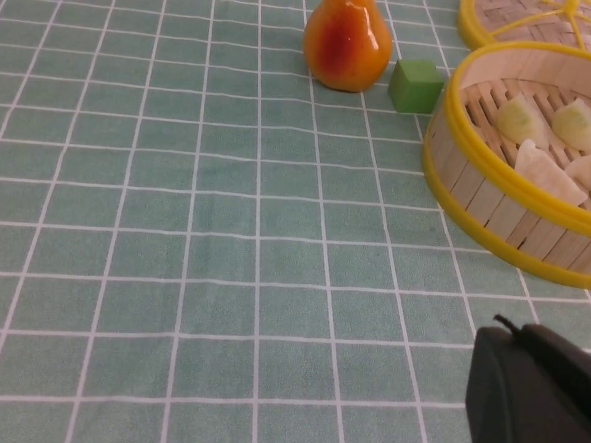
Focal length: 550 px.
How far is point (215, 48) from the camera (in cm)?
53.6
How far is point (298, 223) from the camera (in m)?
0.41
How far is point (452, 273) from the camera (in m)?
0.40
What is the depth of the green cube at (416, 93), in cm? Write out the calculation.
Physical size ≈ 4.7 cm
Endpoints: (416, 59), (416, 112)
Size in the image = 112 - 59 = 53 px
Depth = focal length × physical size / size in the image = 550 × 4.7 / 53 = 48.8 cm
